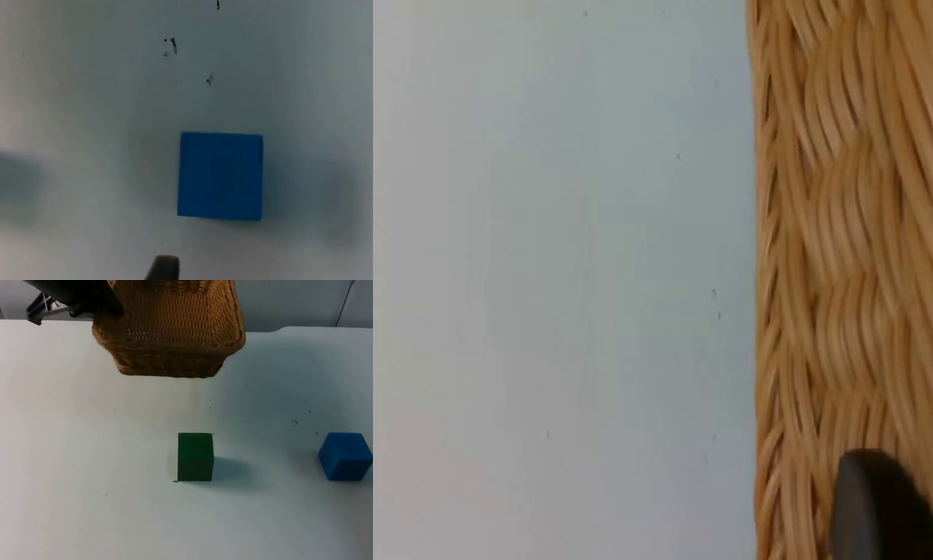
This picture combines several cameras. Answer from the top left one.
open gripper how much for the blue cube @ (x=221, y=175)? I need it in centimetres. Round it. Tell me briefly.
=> Around 5 cm across.
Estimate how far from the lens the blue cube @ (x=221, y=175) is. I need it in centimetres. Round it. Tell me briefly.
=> The depth is 26 cm.
